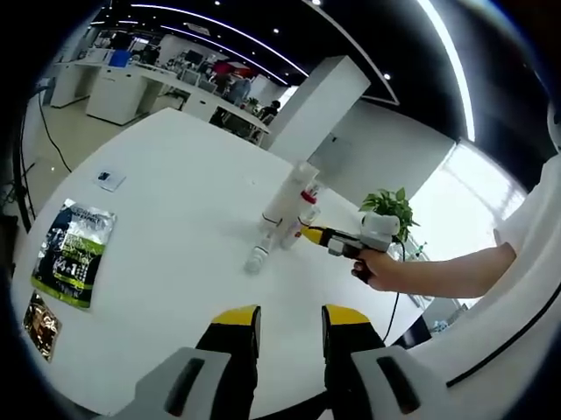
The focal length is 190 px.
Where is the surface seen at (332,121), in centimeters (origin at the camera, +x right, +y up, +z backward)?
(70.7, 163.2, -261.4)

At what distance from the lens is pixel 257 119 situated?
2746mm

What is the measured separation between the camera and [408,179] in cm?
223.6

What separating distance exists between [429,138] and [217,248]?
3174 millimetres

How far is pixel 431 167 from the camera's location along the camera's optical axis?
1984 millimetres

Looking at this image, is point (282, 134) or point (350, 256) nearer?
point (350, 256)

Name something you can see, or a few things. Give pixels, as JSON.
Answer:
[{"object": "smaller gold packet", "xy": [37, 322]}]

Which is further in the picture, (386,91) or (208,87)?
(208,87)

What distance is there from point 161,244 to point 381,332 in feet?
1.774

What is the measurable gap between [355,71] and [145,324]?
11.022 feet

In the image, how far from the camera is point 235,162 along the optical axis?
64.9 centimetres

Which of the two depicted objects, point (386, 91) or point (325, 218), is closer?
point (325, 218)

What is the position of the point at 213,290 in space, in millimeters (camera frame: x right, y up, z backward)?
(-107, -97, -236)

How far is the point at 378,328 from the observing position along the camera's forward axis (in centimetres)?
39.7

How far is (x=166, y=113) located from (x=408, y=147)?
3.047 metres

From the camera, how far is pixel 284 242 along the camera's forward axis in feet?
1.413

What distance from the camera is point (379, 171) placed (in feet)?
8.594

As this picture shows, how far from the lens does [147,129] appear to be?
41.8cm
